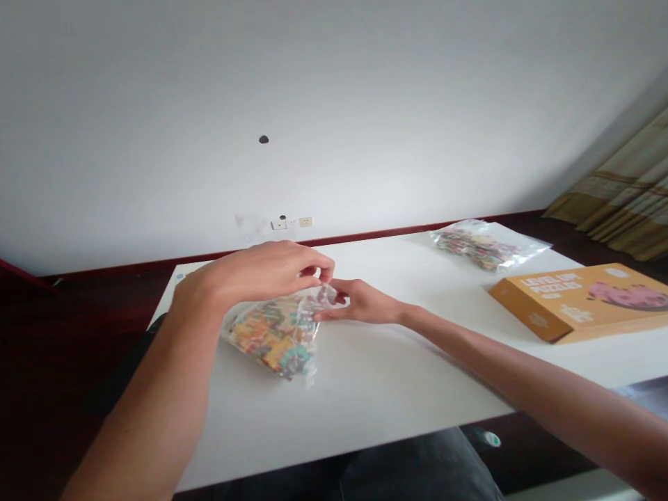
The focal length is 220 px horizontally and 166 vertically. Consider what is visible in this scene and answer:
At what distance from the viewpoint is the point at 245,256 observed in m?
0.189

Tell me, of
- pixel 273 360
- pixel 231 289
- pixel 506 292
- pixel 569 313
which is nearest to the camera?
pixel 231 289

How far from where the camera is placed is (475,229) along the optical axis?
623mm

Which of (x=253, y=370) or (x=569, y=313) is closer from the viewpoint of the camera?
(x=253, y=370)

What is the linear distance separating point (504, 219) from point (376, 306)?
93.37 inches

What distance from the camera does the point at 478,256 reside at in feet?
1.730

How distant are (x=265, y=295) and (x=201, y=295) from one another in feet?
0.172

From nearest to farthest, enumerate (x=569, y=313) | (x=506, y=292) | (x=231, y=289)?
(x=231, y=289)
(x=569, y=313)
(x=506, y=292)

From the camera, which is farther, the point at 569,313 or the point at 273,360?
the point at 569,313

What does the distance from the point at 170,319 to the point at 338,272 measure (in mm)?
410

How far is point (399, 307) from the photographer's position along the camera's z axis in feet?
1.056

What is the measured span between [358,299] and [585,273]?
0.421 meters

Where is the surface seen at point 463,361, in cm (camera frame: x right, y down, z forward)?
(16.7, 19.3, 30.5)

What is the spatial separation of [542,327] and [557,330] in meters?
0.020

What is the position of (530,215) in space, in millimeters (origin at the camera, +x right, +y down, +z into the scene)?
(1666, -398, 2042)

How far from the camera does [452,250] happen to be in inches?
21.95

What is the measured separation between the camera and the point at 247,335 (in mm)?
325

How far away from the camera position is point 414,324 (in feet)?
1.016

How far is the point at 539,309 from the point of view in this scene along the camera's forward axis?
14.41 inches

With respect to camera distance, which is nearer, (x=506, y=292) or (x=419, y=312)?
(x=419, y=312)

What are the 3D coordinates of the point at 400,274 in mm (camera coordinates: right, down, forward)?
(151, 75, 524)

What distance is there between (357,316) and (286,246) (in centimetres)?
18.3

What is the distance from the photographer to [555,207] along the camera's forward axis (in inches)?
73.20
